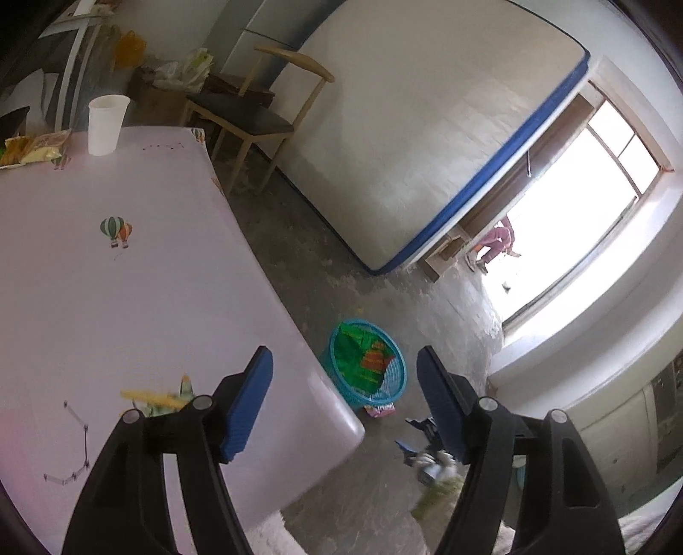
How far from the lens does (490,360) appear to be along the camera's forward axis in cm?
158.2

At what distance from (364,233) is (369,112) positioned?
2.085ft

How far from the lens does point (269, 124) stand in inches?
33.82

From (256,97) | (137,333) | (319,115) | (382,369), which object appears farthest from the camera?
(319,115)

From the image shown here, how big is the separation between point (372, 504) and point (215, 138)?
5.570ft

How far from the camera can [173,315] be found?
7.65 inches

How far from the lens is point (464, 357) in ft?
4.588

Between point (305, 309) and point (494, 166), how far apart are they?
100.2cm

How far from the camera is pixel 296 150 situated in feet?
4.448

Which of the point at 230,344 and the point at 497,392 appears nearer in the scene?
the point at 230,344

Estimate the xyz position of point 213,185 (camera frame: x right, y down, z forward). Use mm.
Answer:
(-196, -156, 347)

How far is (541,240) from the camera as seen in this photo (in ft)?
7.642

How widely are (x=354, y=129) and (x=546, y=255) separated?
261.4 cm

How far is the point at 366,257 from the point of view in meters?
1.323

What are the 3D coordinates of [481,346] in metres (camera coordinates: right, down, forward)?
(0.986, 0.417, 1.629)

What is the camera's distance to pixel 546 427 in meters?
0.058

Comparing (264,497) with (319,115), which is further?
(319,115)

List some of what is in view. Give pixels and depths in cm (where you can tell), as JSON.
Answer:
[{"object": "wooden chair", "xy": [256, 111], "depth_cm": 88.1}, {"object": "leaning mattress", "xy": [427, 128], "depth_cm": 99.2}, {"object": "pink-clothed table", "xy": [150, 278], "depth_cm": 19.8}, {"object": "person", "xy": [495, 243], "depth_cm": 261.3}, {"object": "white cup", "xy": [107, 124]}, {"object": "blue mesh basket", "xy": [381, 395]}]
